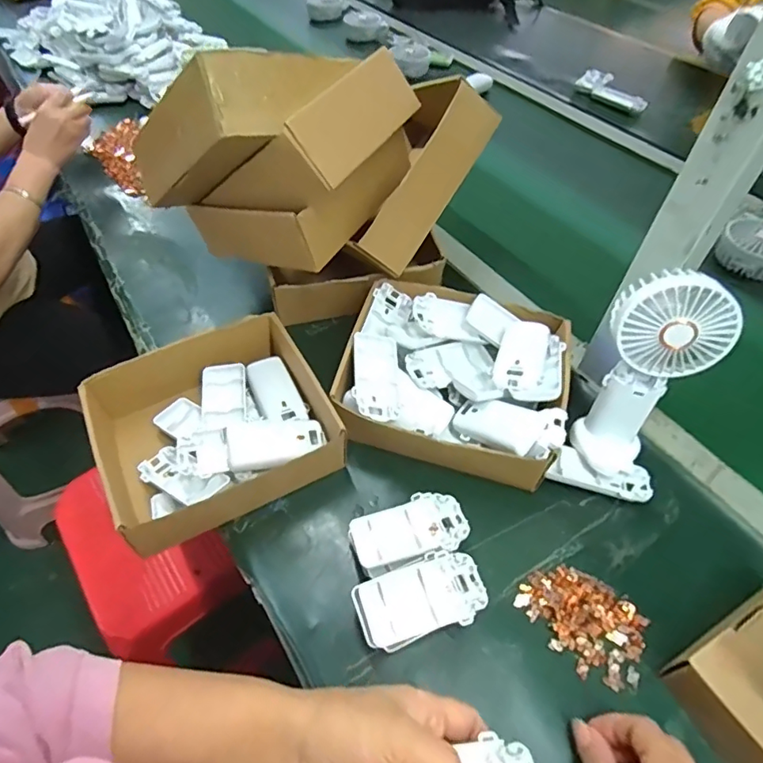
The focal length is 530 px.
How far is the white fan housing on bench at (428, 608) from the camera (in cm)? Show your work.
Opposite edges: (359, 622), (481, 579)
Actual size ≈ 10.4 cm
Size in pixels = sqrt((481 - 359)^2 + (622 - 579)^2) = 129 px
Distance from the camera = focal length * actual size / size in pixels = 530 * 10.4 / 129 = 42.7 cm
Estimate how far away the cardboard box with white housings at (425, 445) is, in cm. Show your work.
Opposite edges: (346, 343), (567, 406)
Actual size ≈ 23.6 cm
Size in pixels = sqrt((567 - 346)^2 + (406 - 343)^2) = 230 px
Distance from the camera = focal length * actual size / size in pixels = 530 * 23.6 / 230 = 54.4 cm
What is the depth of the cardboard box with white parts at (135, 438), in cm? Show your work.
Opposite edges: (101, 479), (321, 384)
Actual size ≈ 24.0 cm
Size in pixels = sqrt((321 - 101)^2 + (479 - 384)^2) = 240 px
Distance from the camera = focal length * actual size / size in pixels = 530 * 24.0 / 240 = 53.0 cm
